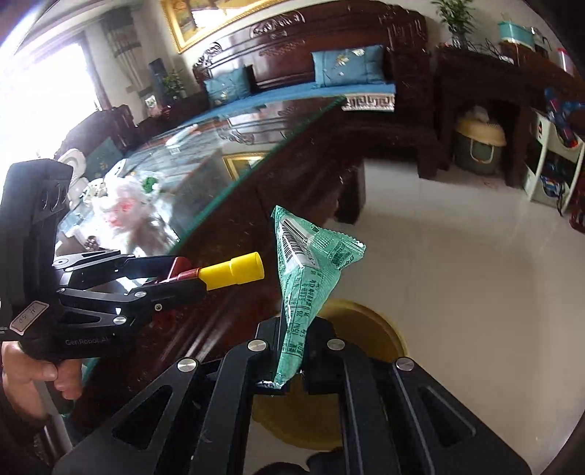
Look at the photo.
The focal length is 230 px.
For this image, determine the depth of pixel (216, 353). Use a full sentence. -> The range from the camera to pixel (216, 353) is 33.2 cm.
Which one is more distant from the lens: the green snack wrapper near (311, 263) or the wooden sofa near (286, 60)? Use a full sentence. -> Given the green snack wrapper near (311, 263) and the wooden sofa near (286, 60), the farther one from the lens is the wooden sofa.
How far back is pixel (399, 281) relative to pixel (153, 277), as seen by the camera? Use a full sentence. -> Taking pixel (153, 277) as the reference, pixel (399, 281) is farther away by 51.8 cm.
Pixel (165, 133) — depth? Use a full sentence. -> The camera is separated from pixel (165, 133) by 109.9 cm.
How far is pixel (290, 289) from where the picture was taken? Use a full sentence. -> Pixel (290, 289) appears at a camera distance of 9.1 cm.
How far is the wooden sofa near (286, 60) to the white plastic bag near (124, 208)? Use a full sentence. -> distance from the wooden sofa near (286, 60) to the white plastic bag near (124, 208) is roughly 174.3 cm
